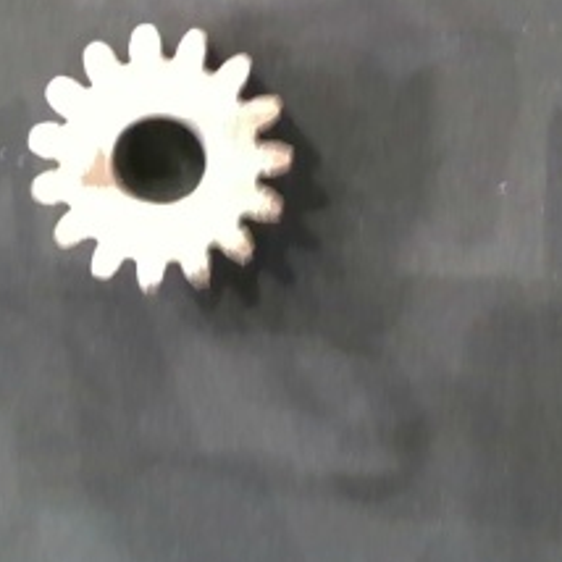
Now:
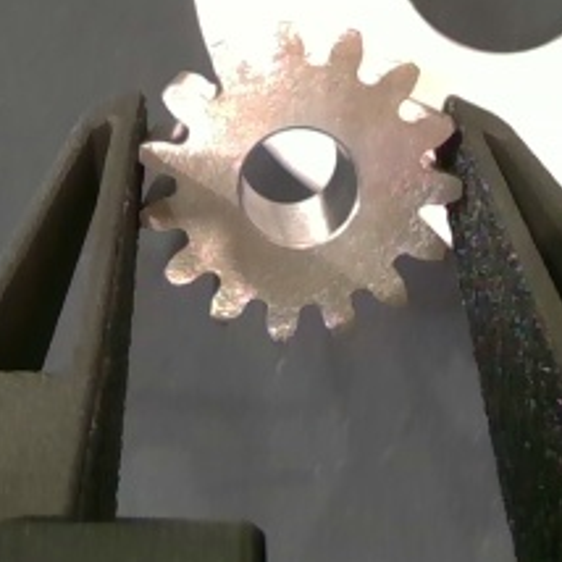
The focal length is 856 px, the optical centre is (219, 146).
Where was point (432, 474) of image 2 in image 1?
out of view
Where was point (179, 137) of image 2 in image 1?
on the gripper
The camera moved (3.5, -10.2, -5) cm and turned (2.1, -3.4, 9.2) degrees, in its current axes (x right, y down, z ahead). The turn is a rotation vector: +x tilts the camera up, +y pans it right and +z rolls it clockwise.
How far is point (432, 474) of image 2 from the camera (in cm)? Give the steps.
In image 1: out of view, so can't triangulate
Estimated depth ≈ 20.8 cm
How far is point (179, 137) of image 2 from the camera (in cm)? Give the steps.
In image 1: it moves with the camera, so can't triangulate
Estimated depth ≈ 11.0 cm
